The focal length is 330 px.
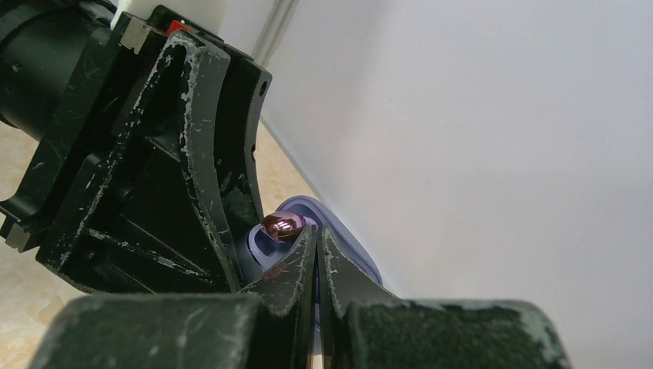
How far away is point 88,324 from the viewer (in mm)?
32

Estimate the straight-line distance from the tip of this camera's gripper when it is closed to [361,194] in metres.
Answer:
0.531

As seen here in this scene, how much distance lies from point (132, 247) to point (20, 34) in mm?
85

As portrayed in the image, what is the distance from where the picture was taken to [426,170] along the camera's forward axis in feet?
1.905

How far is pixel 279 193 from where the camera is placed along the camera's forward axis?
65.7 centimetres

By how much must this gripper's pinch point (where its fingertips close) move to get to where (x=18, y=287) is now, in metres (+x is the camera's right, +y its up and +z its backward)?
(-0.329, -0.089, -0.206)

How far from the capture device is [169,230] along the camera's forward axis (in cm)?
12.6

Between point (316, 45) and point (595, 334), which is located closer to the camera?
point (595, 334)

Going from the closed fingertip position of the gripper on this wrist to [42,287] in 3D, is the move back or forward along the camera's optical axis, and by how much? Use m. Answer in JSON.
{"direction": "forward", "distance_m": 0.217}

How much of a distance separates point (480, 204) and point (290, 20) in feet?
1.744

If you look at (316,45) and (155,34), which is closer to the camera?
(155,34)

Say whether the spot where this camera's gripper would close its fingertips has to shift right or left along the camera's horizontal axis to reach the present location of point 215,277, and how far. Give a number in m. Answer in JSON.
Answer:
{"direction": "left", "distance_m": 0.040}

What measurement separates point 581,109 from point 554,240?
18.5 cm

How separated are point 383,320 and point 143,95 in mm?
101

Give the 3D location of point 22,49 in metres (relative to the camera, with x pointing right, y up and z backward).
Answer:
(-0.107, 0.048, -0.116)

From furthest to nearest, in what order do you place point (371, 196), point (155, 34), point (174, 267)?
point (371, 196), point (174, 267), point (155, 34)

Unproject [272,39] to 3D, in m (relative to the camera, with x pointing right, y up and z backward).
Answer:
(-0.120, 0.324, -0.730)

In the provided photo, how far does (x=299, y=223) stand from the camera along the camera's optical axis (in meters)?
0.143

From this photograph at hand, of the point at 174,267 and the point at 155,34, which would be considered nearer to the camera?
the point at 155,34

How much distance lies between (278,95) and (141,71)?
685mm

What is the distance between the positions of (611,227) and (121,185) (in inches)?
21.80

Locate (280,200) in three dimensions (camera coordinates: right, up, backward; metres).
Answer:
(-0.090, -0.026, -0.648)

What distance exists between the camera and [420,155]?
0.583 m

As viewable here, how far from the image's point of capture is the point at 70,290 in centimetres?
37.7

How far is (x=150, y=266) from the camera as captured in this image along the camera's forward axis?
12.9 cm

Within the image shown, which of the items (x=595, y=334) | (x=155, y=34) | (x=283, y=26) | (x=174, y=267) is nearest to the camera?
(x=155, y=34)

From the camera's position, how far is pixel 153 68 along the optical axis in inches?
3.92
